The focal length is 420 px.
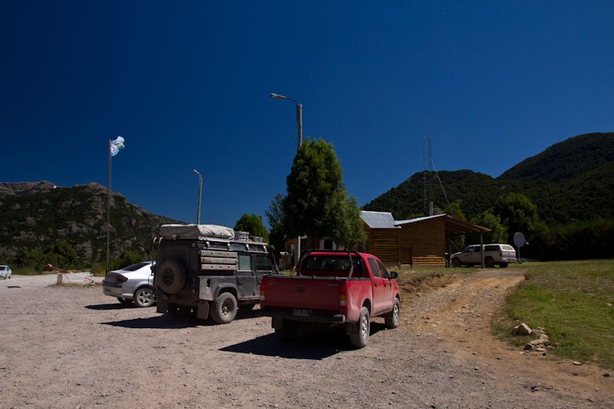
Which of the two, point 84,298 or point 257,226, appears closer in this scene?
point 84,298

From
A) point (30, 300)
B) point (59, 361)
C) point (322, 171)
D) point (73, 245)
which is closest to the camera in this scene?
point (59, 361)

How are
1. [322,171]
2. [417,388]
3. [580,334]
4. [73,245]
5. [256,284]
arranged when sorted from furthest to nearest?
[73,245] > [322,171] > [256,284] > [580,334] > [417,388]

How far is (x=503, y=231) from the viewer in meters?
61.1

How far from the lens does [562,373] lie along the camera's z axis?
6352 millimetres

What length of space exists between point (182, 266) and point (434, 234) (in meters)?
29.7

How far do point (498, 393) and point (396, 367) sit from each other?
1691 millimetres

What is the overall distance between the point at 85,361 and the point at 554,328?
8865mm

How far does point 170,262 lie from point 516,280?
15.6m

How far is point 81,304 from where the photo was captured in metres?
15.9

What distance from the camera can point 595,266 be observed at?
23172mm

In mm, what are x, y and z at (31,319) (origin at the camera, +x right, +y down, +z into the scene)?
(-7636, 3188, 11680)

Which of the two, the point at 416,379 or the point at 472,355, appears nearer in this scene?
the point at 416,379

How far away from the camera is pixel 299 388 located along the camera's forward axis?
5.52 meters

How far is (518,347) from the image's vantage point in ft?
27.0

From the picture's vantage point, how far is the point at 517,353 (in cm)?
777

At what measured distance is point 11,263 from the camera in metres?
56.2

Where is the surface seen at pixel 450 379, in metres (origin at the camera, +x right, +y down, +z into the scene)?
(2.08, 2.54, 6.09)

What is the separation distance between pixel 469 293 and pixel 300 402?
41.7 feet

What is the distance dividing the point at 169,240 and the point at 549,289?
12.3m

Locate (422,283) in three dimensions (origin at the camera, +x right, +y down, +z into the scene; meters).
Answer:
(4.92, 3.38, 18.02)

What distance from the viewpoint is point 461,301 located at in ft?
46.9

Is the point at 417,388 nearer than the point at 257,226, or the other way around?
the point at 417,388
